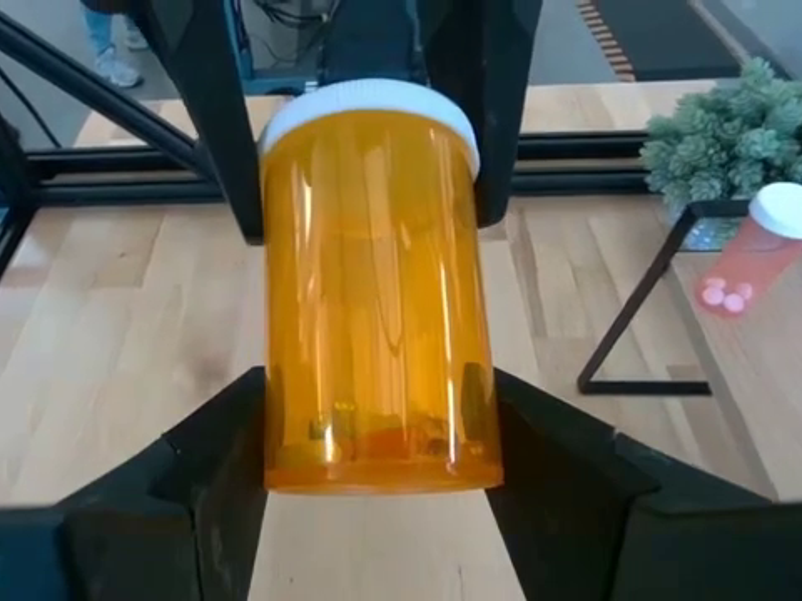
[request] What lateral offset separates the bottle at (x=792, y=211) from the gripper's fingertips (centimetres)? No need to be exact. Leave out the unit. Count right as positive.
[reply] +17
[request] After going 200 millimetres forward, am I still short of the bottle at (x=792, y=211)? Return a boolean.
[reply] false
